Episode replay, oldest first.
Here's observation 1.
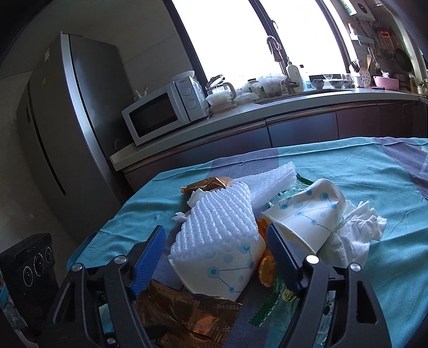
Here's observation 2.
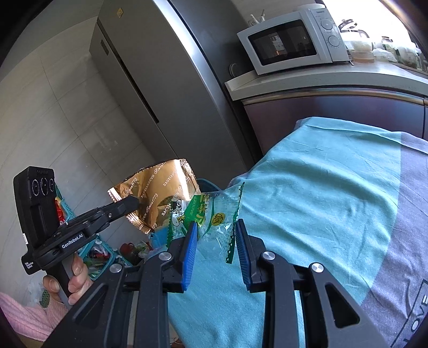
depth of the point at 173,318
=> 13.9 centimetres.
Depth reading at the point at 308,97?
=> It's about 41.7 centimetres away.
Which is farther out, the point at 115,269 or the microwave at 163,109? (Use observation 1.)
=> The microwave at 163,109 is the farther one.
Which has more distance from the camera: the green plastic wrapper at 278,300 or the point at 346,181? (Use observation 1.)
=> The point at 346,181, I'd say.
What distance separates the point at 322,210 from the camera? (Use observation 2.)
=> Close to 15.9 centimetres.
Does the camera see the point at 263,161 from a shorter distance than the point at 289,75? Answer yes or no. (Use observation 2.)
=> yes
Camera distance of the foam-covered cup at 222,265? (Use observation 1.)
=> It's 12.5 centimetres away.
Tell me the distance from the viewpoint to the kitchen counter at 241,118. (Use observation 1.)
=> I'd say 60.0 centimetres.
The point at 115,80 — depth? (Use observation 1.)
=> I'd say 83.1 centimetres.
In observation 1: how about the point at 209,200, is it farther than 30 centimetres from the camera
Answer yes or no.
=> no
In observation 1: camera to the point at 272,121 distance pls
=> It's 59.1 centimetres away.
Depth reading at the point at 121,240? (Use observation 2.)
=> The depth is 126.8 centimetres.
